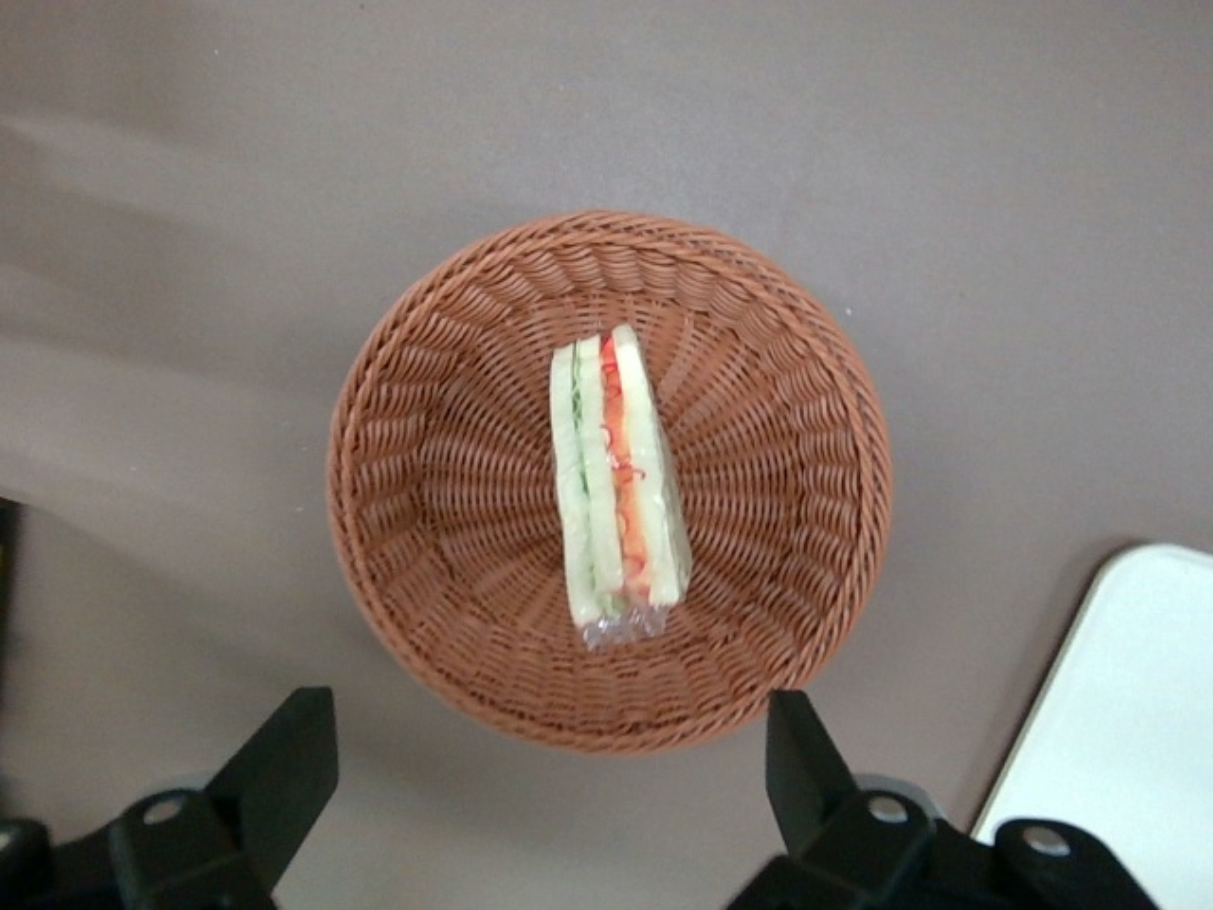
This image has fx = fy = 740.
1. To pick up the round reddish-brown basket at (417, 571), how wide is it across? Say it as you would aloud.
Twenty-nine centimetres.
2. Pick the nearer of the sandwich at (618, 491) and the round reddish-brown basket at (417, 571).
The sandwich.
3. What's the camera's distance to the cream tray at (1136, 719)? Say it as you would aloud.
Forty-five centimetres.
4. Could you work out the distance between the round reddish-brown basket at (417, 571) and the cream tray at (1136, 719)? Say it as you would aloud.
Forty-five centimetres.
